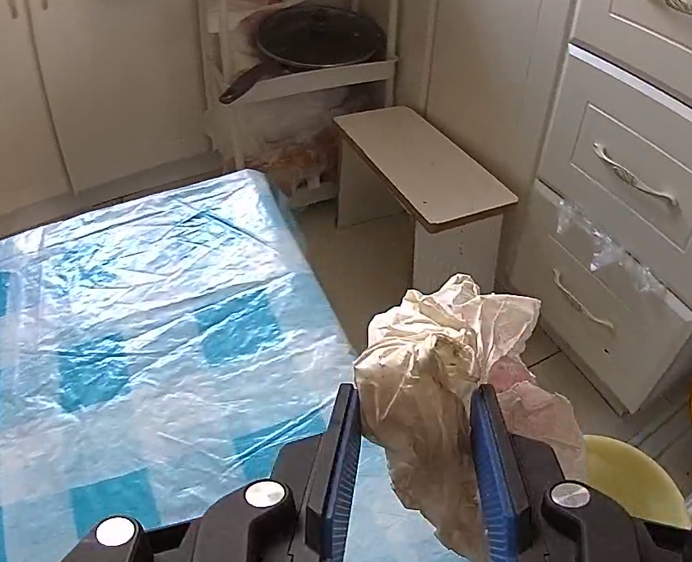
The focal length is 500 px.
Prompt: depth check: the point at (421, 441) beyond the plastic-covered tablecloth at (130, 314)? Return a boolean.
Response: false

Prompt: Depth of the point at (345, 102) from the viewer? Answer in m.
Response: about 1.036 metres

Prompt: how far away is the point at (90, 305) from the camera in this shot
Answer in m.
Response: about 0.360 metres

Prompt: What is the distance between the point at (345, 102) and the point at (90, 305), measured point to point? Answer in m.
Response: about 0.811 metres

Prompt: Please estimate how far the plastic-covered tablecloth at (130, 314) lies from the point at (231, 124). Answer in m.
Response: about 0.687 metres

Prompt: Tell me the distance from the camera to the point at (101, 385). Answer in m.
Response: about 0.308 metres

